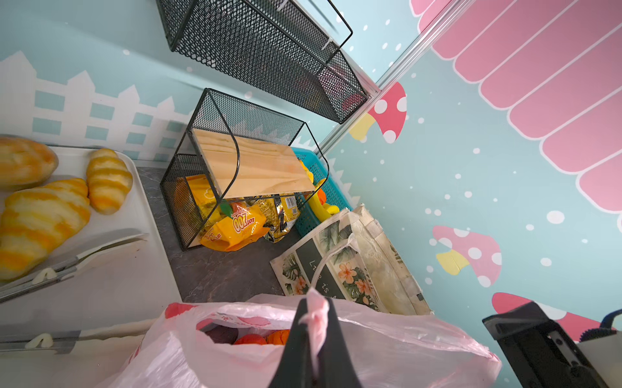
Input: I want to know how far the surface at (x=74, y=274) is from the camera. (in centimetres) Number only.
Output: 30
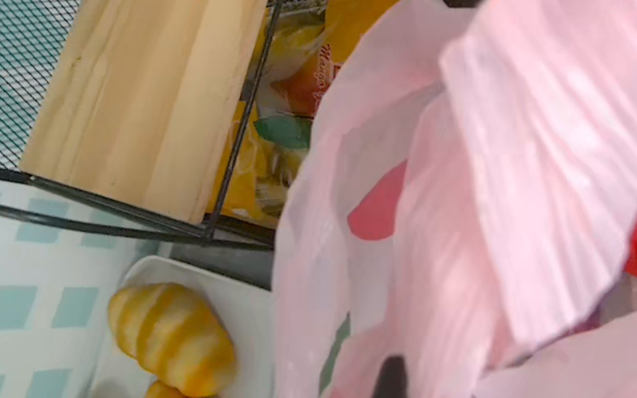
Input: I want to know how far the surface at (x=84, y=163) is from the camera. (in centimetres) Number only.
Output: 33
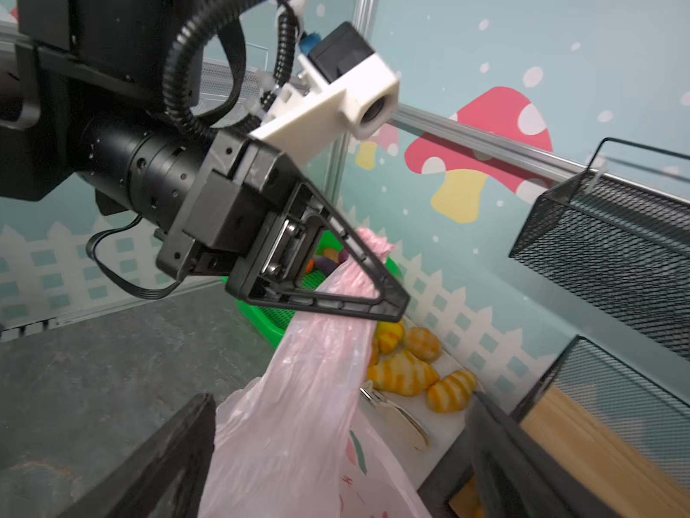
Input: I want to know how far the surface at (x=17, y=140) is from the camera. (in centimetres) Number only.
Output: 13
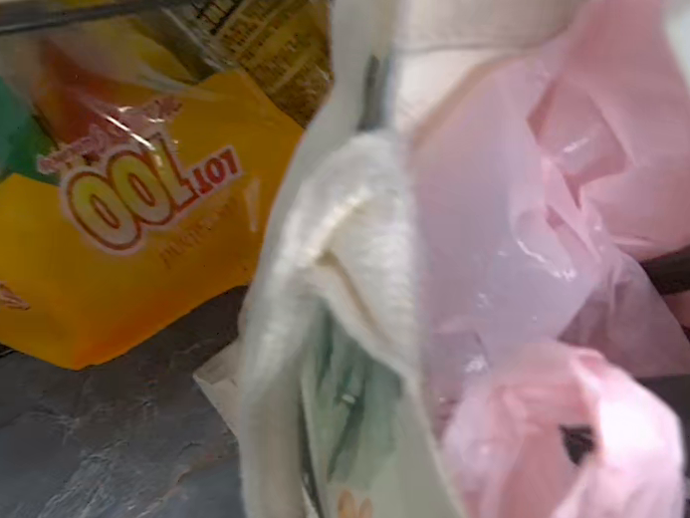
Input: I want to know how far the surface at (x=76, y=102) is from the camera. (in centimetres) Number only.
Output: 30
